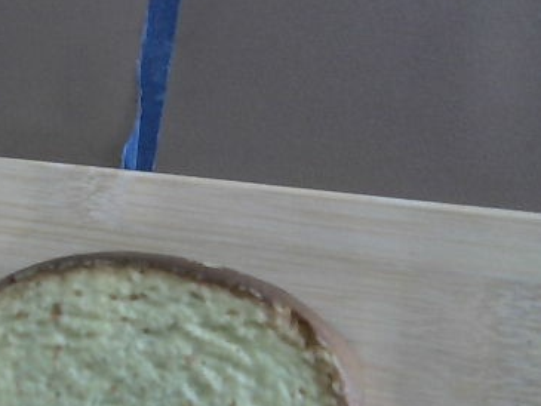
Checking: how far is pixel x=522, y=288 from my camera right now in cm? 17.3
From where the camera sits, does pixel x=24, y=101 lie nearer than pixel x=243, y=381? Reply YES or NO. NO
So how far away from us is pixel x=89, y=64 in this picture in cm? 20.7
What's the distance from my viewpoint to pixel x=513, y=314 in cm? 17.3
